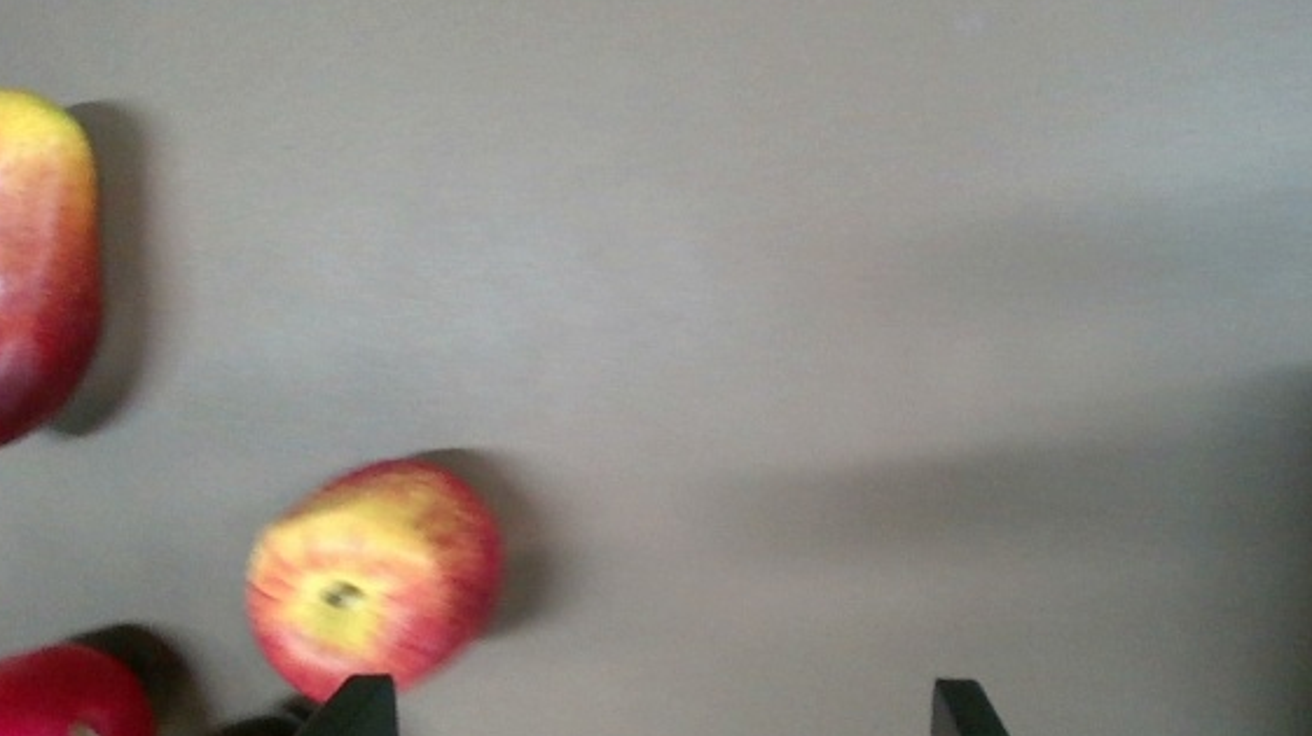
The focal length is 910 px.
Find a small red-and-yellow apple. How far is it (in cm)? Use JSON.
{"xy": [377, 575], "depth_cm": 26.0}
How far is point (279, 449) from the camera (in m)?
0.33
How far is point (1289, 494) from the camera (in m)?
0.29
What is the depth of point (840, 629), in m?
0.31
